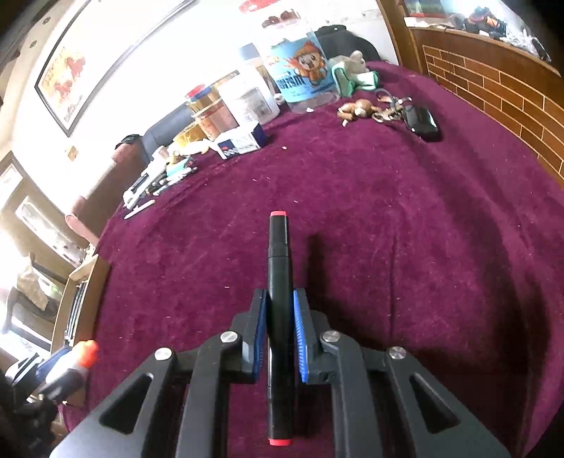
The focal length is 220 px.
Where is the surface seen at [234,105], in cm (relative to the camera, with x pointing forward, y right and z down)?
(33.7, -8.3, -24.1)

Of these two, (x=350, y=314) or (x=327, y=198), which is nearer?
(x=350, y=314)

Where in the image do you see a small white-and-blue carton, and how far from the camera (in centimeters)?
[241,141], 30.2 centimeters

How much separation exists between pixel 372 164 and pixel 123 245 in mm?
450

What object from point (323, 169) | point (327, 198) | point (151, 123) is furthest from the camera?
point (151, 123)

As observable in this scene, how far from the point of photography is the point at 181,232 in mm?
266

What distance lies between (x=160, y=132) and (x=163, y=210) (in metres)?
1.433

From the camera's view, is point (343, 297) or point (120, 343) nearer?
point (343, 297)

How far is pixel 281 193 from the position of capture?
0.219 metres

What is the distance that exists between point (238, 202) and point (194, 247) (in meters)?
0.072

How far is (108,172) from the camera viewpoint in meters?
1.191

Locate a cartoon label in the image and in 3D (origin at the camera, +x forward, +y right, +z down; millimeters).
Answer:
(303,78), at (269, 36, -247)

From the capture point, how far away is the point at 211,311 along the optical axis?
0.547 ft

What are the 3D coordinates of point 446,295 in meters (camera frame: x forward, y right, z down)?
(0.096, 0.097, 0.035)

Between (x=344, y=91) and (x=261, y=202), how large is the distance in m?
0.250

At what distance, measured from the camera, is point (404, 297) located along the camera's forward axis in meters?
0.110

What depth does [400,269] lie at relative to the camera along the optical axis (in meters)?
0.121

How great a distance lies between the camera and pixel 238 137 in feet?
0.974

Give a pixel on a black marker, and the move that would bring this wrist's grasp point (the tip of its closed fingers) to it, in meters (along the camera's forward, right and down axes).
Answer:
(279,317), offset (-0.019, -0.002, 0.006)

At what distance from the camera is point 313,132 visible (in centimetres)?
27.0
